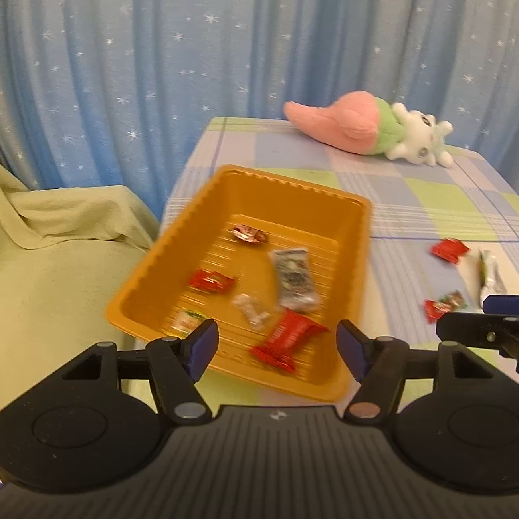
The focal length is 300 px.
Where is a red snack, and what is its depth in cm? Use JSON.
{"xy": [295, 328], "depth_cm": 27.3}
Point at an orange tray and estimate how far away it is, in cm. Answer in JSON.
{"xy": [326, 220], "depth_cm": 40.3}
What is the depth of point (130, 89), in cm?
64.7
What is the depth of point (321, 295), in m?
0.346
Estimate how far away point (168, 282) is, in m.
0.303
